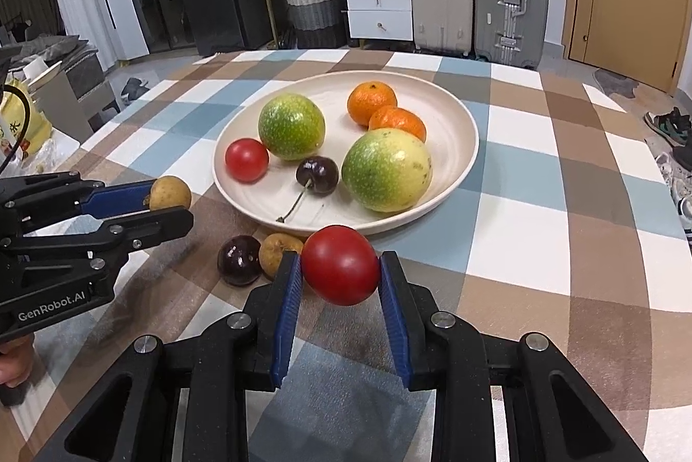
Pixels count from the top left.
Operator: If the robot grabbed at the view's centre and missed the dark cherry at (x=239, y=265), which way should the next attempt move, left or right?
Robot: left
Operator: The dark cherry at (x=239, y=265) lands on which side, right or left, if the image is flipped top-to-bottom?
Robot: left
